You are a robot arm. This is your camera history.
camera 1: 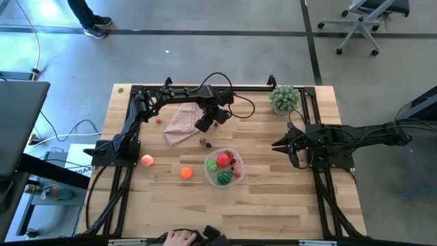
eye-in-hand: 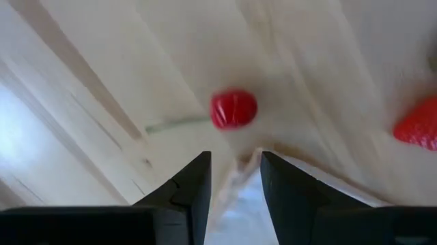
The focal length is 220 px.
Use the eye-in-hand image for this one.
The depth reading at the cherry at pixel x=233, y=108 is 12.4cm.
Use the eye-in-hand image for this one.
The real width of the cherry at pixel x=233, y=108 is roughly 2.7cm.
